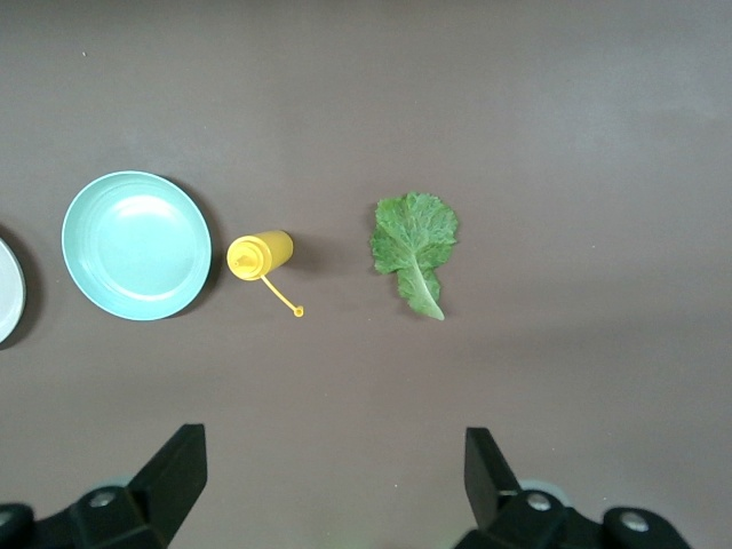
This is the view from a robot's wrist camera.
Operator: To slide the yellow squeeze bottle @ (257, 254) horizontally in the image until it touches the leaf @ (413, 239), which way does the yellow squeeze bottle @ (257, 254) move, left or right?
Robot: Right.
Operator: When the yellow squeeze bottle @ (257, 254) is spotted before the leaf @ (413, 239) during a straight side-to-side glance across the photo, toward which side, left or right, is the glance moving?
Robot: Right.
